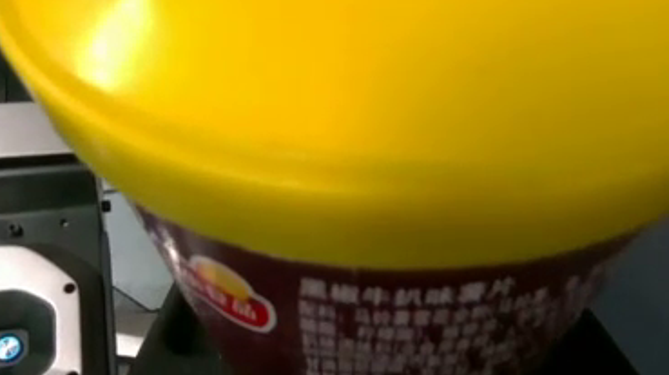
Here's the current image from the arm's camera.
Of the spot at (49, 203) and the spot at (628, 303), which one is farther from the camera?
My answer is the spot at (49, 203).
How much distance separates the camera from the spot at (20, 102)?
43.4 centimeters.
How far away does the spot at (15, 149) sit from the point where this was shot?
That's 41.6 centimeters.
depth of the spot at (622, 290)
The depth is 24.5 centimeters.
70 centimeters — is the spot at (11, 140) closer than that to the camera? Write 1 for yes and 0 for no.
1
